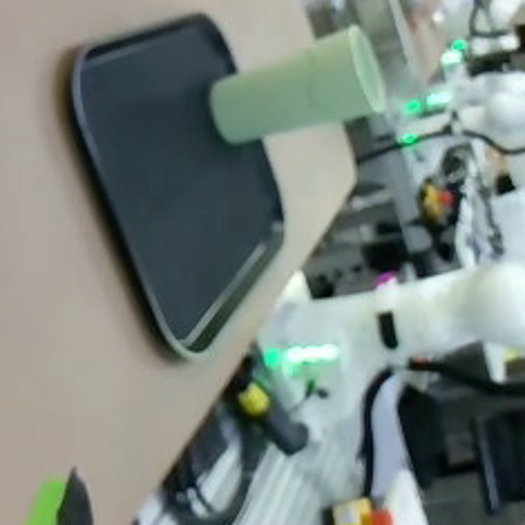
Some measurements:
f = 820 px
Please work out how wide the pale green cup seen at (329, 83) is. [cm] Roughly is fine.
7 centimeters

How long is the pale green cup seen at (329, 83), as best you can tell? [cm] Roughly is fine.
17 centimeters

